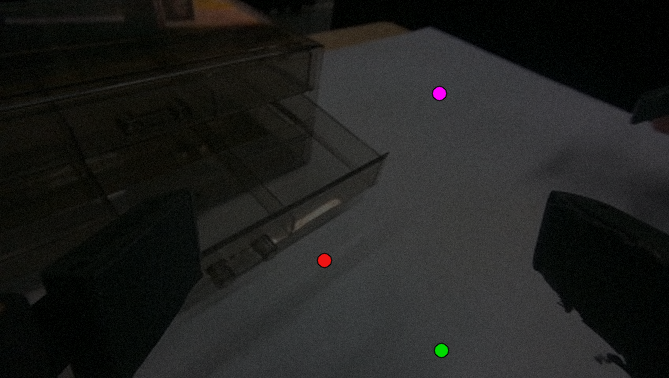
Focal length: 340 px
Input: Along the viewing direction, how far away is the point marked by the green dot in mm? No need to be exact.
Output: 198 mm.
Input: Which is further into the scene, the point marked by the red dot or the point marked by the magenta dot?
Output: The point marked by the magenta dot.
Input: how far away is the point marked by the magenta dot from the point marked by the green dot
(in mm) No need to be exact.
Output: 334 mm.
